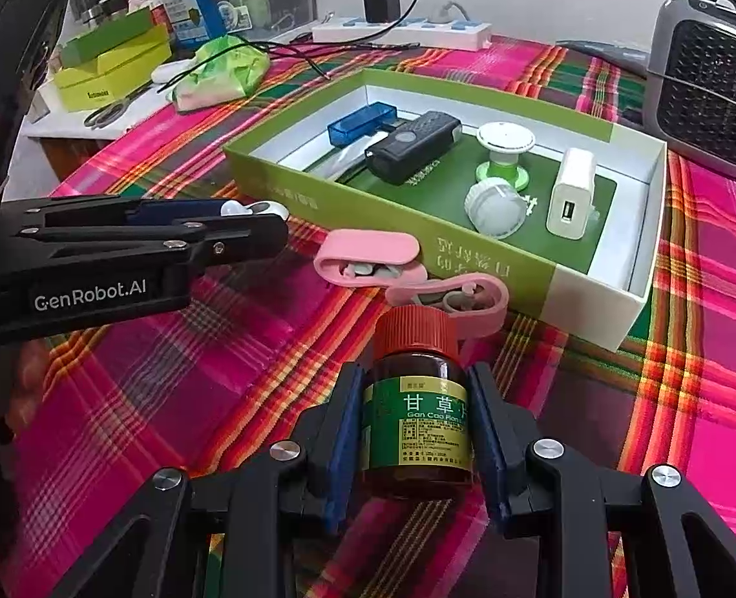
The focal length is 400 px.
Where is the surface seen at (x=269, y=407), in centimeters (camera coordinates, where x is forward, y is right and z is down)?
(15.4, -4.0, 4.4)

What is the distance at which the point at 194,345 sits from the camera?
0.178 metres

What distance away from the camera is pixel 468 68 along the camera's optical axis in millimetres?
366

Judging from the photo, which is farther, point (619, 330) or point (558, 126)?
point (558, 126)

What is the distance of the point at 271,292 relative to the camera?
7.61 inches

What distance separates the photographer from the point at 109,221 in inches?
6.12

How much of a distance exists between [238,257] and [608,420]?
157 millimetres

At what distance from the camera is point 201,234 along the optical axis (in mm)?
127

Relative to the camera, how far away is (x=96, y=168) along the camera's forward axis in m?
0.341

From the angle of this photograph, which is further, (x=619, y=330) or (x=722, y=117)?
(x=722, y=117)

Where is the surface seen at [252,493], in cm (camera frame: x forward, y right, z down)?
(6.9, -2.3, 3.8)

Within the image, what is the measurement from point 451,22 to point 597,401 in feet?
1.698

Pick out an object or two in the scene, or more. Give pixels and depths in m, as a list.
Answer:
- brown medicine bottle (417, 425): 0.098 m
- box (497, 254): 0.149 m

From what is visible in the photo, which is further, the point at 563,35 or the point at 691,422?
the point at 563,35

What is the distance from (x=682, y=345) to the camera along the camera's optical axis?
137 millimetres

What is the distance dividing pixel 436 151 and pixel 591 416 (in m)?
0.179

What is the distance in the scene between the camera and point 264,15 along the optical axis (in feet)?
1.849

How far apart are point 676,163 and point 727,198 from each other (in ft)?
0.165
